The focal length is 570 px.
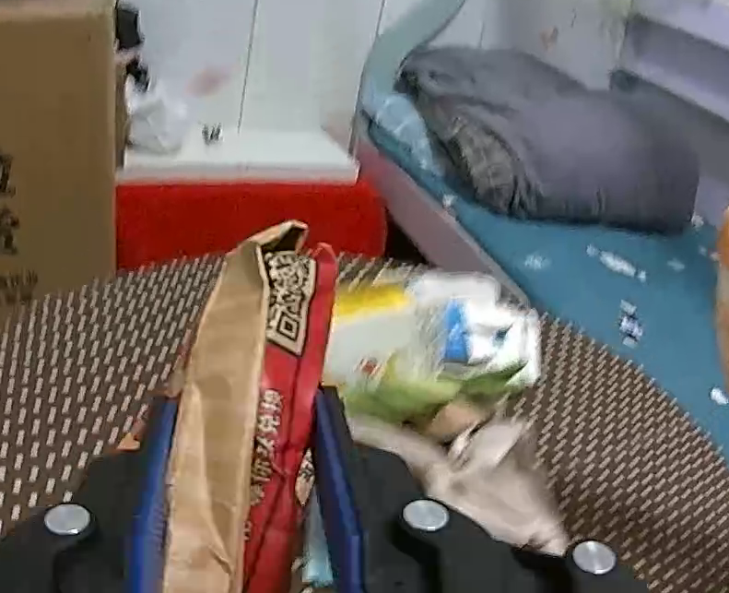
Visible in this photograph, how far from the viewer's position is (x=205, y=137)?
5.041 feet

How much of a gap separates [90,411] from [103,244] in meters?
0.800

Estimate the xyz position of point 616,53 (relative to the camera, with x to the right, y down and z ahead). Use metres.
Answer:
(1.107, -0.972, 2.059)

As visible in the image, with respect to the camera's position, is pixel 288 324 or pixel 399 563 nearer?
pixel 399 563

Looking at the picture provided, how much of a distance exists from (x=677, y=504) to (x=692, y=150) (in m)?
1.617

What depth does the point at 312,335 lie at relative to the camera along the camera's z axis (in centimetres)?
12.0

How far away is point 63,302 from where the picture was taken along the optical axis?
35.7 centimetres

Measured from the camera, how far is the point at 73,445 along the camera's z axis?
0.875 feet

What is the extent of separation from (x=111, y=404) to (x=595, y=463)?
1.015 ft

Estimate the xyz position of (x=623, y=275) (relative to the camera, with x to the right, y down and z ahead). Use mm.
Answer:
(643, -43, 1291)

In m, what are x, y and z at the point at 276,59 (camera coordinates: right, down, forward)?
(-0.245, -0.720, 1.603)

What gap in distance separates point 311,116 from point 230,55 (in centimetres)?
33.8

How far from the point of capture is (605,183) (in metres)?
1.428

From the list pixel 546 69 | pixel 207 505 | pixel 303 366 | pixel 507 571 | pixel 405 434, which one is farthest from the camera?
pixel 546 69

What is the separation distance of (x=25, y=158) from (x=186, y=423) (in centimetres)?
93.4

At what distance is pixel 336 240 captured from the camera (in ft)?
5.302

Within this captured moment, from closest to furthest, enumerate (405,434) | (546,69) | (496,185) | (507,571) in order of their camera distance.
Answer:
(507,571), (405,434), (496,185), (546,69)

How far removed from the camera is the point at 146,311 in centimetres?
37.2

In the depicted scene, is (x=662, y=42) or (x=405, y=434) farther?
(x=662, y=42)

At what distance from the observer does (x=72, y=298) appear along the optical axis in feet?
1.190

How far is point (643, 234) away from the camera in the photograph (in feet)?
5.102

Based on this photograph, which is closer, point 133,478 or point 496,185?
point 133,478
